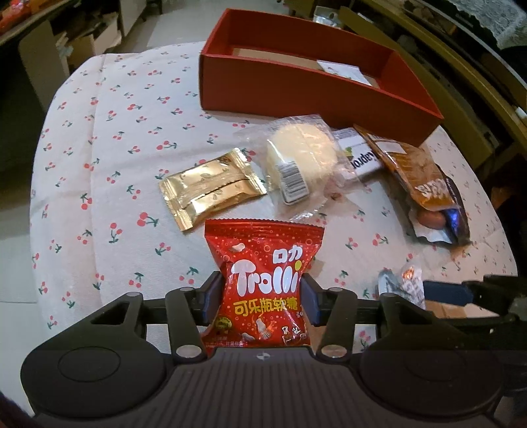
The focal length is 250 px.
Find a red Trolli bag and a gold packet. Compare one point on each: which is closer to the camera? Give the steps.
Red Trolli bag: at (262, 257), depth ≈ 14.6 cm
Gold packet: at (216, 184), depth ≈ 19.4 cm
Comparison: 14.6 < 19.4
Closer to the camera: red Trolli bag
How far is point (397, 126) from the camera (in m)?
0.25
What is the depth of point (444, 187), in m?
0.20
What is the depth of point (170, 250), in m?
0.17
